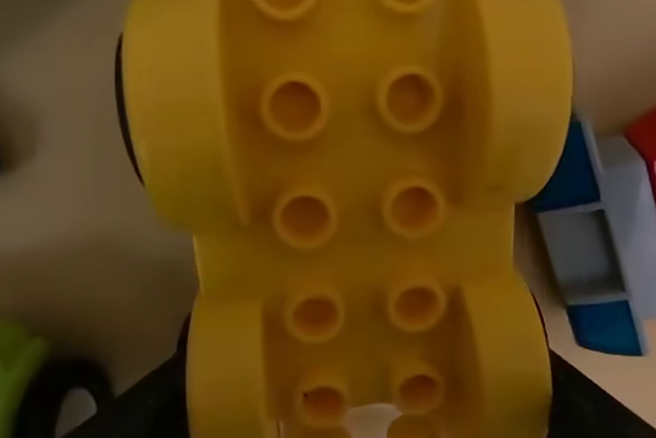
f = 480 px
**Question:** When rendering a z-buffer whose values increase with distance from the camera, which has the smaller value, the blue block at (605, 327) or the yellow wheeled block at (346, 90)?
A: the yellow wheeled block B: the blue block
**Answer:** A: the yellow wheeled block

**Question:** Listing the blue block at (605, 327) and the yellow wheeled block at (346, 90) by position from left to right, someone accidentally reversed the order. Which ended up last, the blue block at (605, 327) or the yellow wheeled block at (346, 90)?
A: the blue block B: the yellow wheeled block
**Answer:** B: the yellow wheeled block

**Question:** If the wrist camera were rolled a full turn about its viewing axis before the shot, which side of the blue block at (605, 327) would the yellow wheeled block at (346, 90) appear on, right or left?
A: left B: right
**Answer:** A: left

**Question:** Would a stick that only spans the distance from the camera to the blue block at (605, 327) be long enough to touch the yellow wheeled block at (346, 90) from the camera?
A: no B: yes
**Answer:** B: yes

